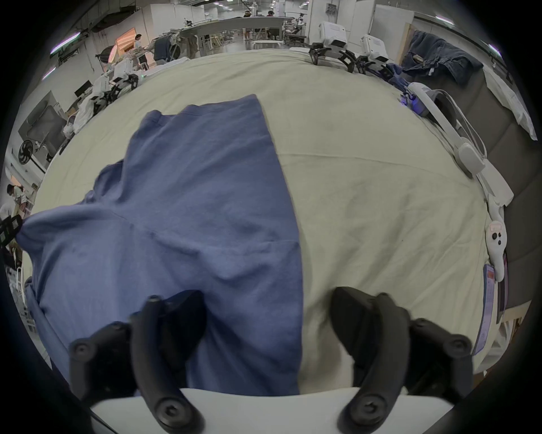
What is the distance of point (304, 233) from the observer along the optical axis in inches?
4.31

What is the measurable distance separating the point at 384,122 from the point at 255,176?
23.3 cm

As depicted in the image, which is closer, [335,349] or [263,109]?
[335,349]

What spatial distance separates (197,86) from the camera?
230 mm

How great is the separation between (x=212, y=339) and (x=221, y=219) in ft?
0.278

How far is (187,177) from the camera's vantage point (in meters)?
0.128

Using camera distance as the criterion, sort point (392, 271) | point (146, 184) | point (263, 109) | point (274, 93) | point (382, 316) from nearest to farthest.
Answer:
point (382, 316) < point (392, 271) < point (146, 184) < point (263, 109) < point (274, 93)

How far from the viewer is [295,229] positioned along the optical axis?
4.36 inches

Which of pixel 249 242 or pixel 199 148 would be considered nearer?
pixel 249 242

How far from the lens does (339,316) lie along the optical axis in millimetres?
80

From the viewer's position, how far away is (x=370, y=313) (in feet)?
0.187

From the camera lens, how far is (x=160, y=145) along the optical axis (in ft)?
0.482

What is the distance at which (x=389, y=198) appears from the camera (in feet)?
0.407

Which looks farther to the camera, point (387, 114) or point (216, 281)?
point (387, 114)

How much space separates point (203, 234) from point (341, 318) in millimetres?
107

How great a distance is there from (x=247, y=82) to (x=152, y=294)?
338 mm

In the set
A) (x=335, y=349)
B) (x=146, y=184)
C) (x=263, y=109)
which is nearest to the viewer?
(x=335, y=349)

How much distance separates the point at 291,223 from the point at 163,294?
0.348 feet

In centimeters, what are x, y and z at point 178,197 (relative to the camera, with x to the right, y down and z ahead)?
(-7.7, -1.7, 12.0)

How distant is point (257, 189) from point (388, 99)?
417mm

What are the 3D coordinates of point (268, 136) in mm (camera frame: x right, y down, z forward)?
(-3, -81, 149)

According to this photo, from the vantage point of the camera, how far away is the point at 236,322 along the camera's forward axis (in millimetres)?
85

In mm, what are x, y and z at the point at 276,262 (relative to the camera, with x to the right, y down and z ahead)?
(4, 29, 101)
